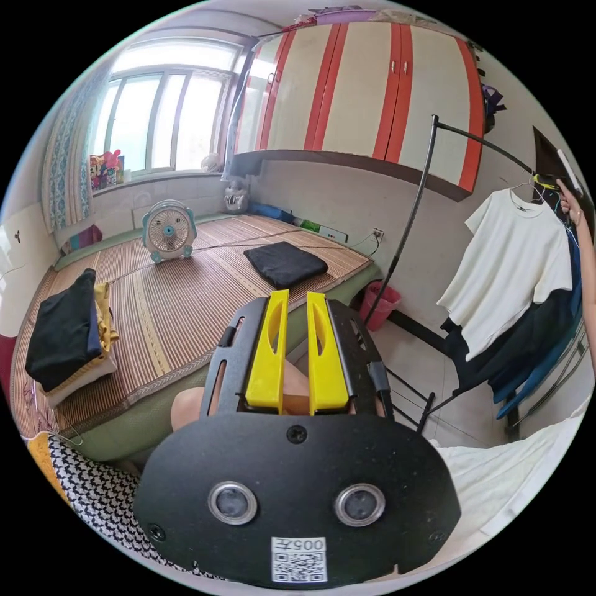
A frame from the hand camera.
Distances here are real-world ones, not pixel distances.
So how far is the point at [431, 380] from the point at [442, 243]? 1.29 m.
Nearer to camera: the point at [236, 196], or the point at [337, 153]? The point at [337, 153].
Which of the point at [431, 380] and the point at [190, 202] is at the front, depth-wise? The point at [431, 380].
